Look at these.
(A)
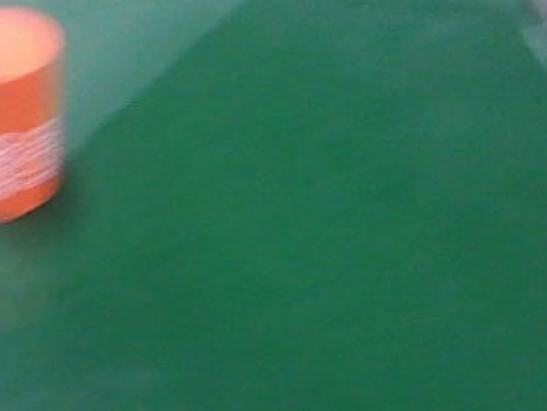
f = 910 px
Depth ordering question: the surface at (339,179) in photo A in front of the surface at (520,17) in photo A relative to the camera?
Yes
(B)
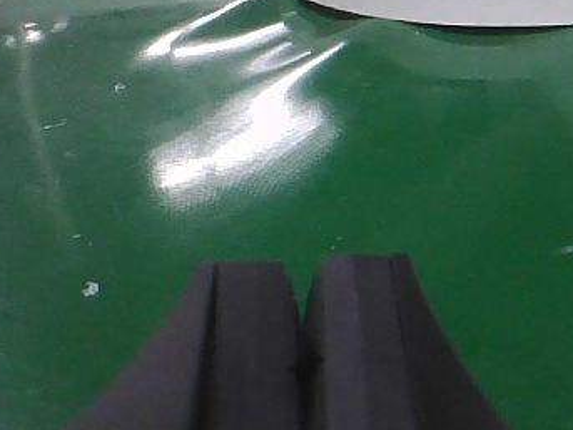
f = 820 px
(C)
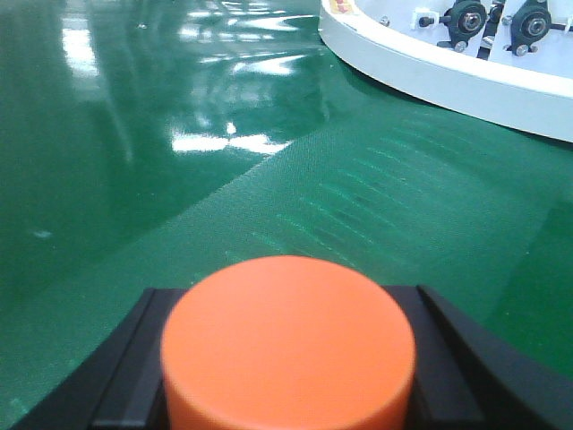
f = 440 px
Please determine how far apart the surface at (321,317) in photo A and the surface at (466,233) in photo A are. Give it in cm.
9.1cm
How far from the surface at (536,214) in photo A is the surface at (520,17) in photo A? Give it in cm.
17.0cm
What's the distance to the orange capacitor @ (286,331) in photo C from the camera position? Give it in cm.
8.1cm
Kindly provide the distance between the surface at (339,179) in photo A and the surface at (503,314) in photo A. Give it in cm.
10.0cm
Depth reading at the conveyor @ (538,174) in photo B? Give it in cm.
44.6cm
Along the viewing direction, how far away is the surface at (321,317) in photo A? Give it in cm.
38.6cm
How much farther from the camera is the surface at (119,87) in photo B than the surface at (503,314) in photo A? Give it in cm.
22.4cm
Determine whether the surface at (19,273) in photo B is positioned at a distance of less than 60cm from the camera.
Yes
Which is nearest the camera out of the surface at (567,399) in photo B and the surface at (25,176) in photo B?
The surface at (567,399) in photo B
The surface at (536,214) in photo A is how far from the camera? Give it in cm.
45.3cm
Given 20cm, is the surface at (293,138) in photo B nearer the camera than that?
No
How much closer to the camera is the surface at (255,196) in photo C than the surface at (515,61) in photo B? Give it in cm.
25.5cm
